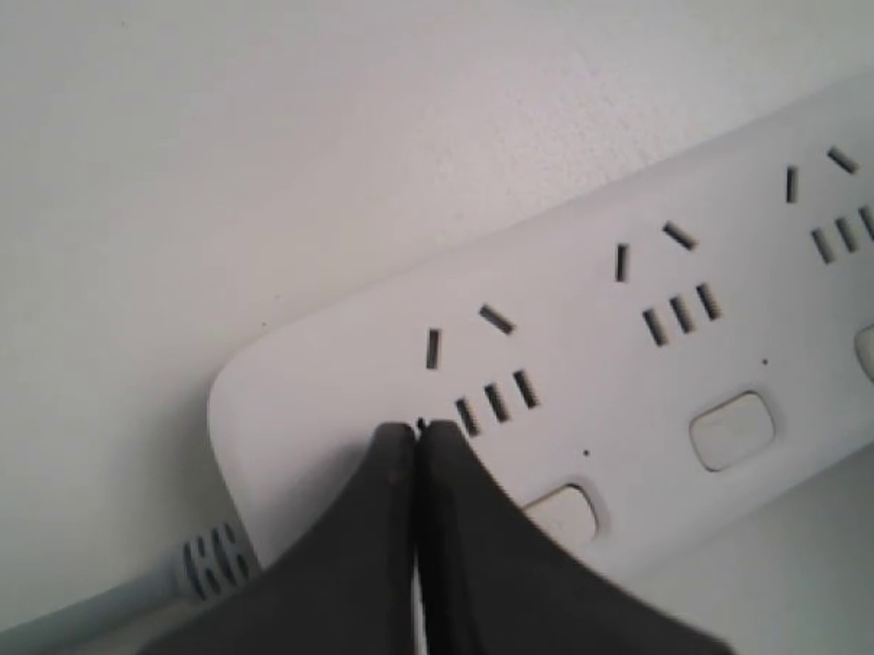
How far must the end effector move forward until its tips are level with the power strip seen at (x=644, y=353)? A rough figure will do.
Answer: 3 cm
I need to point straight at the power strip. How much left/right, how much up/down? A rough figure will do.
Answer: Right: 4 cm, up: 2 cm
